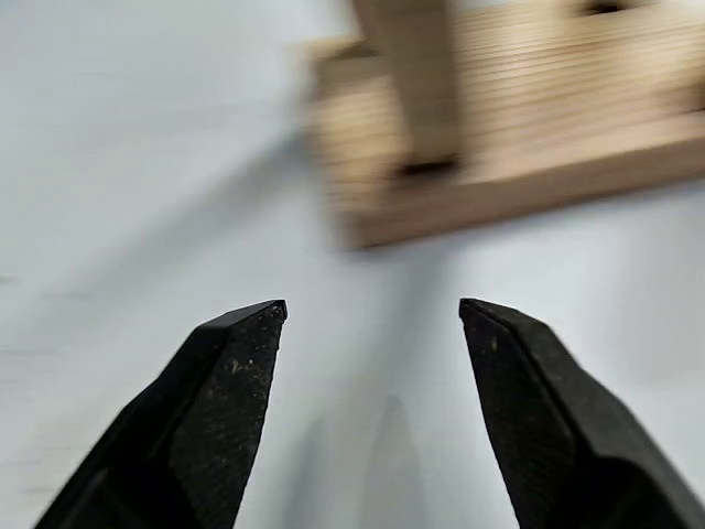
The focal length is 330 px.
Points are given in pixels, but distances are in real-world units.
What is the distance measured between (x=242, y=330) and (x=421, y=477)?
0.079m

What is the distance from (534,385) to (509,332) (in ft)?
0.042

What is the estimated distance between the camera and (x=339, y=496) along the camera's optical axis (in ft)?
0.363

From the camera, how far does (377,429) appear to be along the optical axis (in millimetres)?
119

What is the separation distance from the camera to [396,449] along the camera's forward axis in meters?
0.116

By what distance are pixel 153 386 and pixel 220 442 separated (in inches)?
0.65

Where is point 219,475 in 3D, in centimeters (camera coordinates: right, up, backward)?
(-2.7, -3.6, -6.3)

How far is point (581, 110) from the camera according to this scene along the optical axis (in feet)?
0.548

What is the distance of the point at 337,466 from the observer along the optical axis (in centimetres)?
11.5

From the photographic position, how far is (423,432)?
0.386ft

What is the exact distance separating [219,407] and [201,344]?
0.013 meters

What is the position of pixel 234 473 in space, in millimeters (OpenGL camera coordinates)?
(-26, -39, -69)

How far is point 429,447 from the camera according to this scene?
11.5 cm

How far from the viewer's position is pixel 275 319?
3.78 inches

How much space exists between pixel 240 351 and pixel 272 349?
20 millimetres

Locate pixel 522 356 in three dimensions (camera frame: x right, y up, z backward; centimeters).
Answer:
(3.1, -1.3, -6.3)

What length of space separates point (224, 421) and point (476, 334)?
62mm

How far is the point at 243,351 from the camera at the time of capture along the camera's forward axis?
0.075 metres
